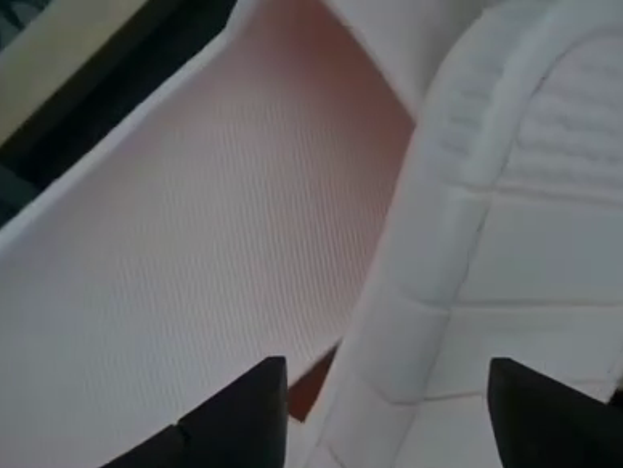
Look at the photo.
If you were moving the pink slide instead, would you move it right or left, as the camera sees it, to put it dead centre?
left
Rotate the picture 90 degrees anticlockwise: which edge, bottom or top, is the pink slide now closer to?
top
